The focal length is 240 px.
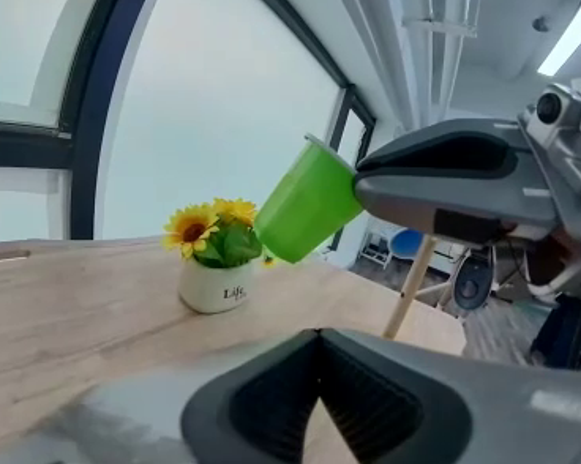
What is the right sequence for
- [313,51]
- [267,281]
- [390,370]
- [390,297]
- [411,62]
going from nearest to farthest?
1. [390,370]
2. [267,281]
3. [390,297]
4. [313,51]
5. [411,62]

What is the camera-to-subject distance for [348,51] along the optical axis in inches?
47.64

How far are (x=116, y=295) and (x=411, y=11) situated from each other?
165.9cm

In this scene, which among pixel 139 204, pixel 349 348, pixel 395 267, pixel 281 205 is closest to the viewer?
pixel 349 348

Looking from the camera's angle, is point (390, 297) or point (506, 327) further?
point (506, 327)

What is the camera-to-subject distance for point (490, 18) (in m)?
1.438

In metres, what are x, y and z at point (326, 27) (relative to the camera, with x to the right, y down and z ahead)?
(0.177, -1.120, 1.026)

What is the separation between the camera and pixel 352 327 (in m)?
0.428

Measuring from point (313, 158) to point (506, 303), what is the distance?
163.35 inches

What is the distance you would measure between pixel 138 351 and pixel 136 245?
30.6cm

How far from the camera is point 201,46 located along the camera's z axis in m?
0.761

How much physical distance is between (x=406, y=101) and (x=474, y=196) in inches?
105.70

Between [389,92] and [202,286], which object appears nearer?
[202,286]

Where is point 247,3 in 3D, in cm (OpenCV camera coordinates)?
(-21.8, -100.8, 78.9)

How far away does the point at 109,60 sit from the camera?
0.480 m

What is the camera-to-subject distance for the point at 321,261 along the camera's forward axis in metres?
0.719

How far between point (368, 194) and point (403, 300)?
0.270 m

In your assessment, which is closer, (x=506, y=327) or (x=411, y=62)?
(x=411, y=62)

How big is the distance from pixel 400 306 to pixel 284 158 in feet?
4.411

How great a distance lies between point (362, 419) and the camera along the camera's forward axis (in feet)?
0.253

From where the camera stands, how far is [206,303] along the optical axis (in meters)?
0.363

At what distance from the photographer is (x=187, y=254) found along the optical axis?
0.301 meters

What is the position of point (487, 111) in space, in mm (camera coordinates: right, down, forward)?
(2707, -1635, 2408)
